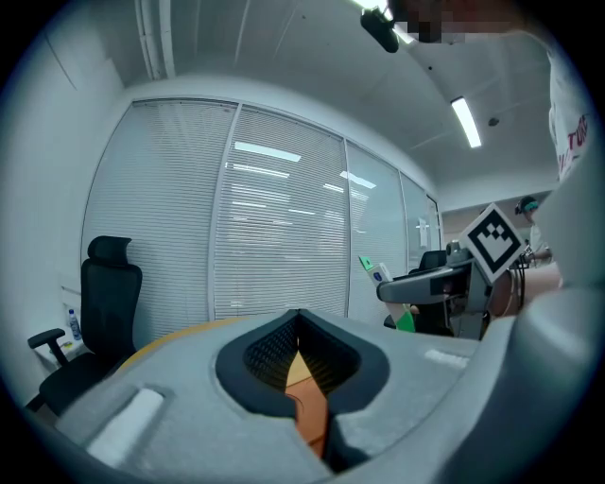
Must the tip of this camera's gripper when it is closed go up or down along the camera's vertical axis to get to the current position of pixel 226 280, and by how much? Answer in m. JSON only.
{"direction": "down", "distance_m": 0.211}

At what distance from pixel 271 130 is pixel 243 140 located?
282mm

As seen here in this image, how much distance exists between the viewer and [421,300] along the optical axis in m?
0.122

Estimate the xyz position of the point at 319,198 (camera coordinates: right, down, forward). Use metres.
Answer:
(0.157, -0.356, 1.198)

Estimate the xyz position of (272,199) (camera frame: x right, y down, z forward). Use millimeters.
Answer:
(-216, -300, 1027)

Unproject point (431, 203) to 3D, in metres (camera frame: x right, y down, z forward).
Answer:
(2.885, -0.811, 2.475)

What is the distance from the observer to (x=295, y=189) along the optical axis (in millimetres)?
1111

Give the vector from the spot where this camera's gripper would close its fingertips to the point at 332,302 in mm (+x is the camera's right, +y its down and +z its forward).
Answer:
(258, 488, 1062)

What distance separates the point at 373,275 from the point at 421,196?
10.019 feet

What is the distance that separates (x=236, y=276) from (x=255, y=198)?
1.844 ft

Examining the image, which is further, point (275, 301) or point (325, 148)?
point (325, 148)

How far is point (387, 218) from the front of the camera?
1.587m

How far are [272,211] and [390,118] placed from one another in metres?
2.611

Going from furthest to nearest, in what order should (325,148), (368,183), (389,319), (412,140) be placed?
(412,140) > (368,183) > (325,148) > (389,319)

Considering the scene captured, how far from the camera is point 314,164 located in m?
1.210

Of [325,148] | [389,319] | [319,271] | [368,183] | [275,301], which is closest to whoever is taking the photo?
[389,319]

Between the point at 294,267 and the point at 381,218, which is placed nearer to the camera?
the point at 294,267

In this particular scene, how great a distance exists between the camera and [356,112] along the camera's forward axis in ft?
5.218

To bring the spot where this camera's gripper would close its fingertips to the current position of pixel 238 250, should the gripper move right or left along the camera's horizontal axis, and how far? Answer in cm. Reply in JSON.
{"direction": "left", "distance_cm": 42.8}

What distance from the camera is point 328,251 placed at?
1.192 metres

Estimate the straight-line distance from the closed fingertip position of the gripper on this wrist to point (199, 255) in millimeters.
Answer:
957

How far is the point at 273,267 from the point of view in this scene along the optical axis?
3.253 ft

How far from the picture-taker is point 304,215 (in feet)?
3.698

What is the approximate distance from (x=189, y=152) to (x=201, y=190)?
0.342 m

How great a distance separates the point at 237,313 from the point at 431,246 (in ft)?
10.833

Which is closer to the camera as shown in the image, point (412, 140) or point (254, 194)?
point (254, 194)

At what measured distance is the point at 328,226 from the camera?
3.975 feet
